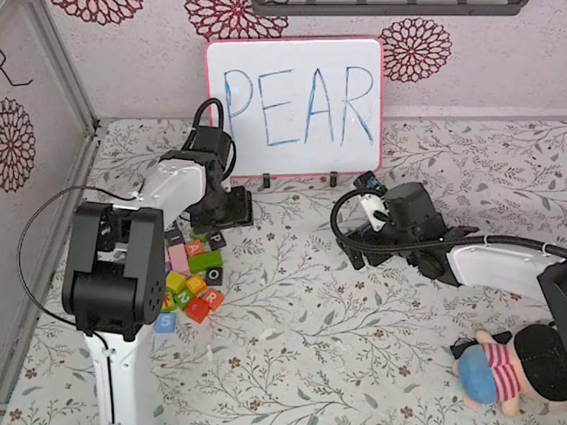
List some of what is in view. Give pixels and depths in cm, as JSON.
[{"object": "long green block", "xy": [199, 264], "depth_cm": 99.5}, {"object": "pink framed whiteboard", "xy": [289, 108], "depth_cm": 107.0}, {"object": "striped plush doll", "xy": [525, 369], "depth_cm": 80.6}]
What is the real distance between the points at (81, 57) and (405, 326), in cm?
86.3
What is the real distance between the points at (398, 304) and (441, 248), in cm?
27.0
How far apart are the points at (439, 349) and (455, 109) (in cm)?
59.9
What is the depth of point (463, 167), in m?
1.16
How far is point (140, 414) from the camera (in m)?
0.64
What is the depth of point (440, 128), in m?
1.23
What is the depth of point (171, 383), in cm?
86.2
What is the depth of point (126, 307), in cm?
56.2
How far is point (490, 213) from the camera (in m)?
1.08
